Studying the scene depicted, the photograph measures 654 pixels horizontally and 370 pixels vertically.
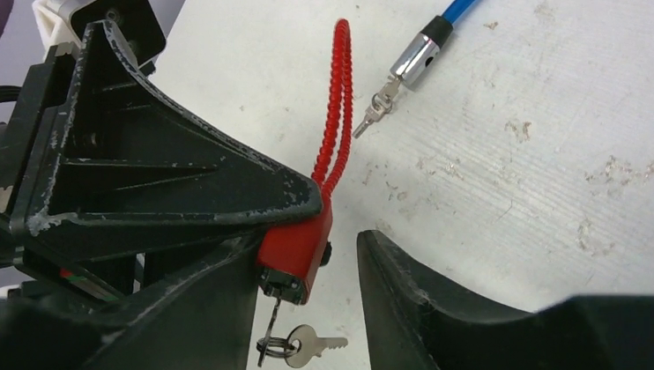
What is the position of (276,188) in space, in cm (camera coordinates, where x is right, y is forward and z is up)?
(-1.7, 12.4, -0.1)

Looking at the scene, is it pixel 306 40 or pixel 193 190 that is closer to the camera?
pixel 193 190

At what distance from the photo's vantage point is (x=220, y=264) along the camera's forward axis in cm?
10.1

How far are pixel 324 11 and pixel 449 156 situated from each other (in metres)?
0.221

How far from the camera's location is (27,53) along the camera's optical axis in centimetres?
50.1

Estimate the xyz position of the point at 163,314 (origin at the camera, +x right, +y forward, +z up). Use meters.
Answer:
(-0.030, 0.069, -0.024)

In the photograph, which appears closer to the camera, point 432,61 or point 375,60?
point 432,61

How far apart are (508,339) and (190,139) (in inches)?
4.82

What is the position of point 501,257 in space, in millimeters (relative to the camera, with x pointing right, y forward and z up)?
(130, 288, -54)

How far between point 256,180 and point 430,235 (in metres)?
0.225

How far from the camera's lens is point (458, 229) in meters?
0.308

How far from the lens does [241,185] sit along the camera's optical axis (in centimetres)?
12.6

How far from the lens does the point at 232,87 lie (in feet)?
1.581

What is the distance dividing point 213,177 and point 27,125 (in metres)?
0.066

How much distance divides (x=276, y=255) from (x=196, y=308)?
0.160 ft

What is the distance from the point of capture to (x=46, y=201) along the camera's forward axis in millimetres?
103

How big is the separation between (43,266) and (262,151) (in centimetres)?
32.3

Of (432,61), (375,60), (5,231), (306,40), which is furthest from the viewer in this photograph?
(306,40)

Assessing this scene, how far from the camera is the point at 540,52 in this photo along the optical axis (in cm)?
29.9

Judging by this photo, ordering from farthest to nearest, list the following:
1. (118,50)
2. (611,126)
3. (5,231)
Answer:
1. (611,126)
2. (118,50)
3. (5,231)

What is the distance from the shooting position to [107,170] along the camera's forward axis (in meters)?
0.120

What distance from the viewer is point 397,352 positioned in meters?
0.075
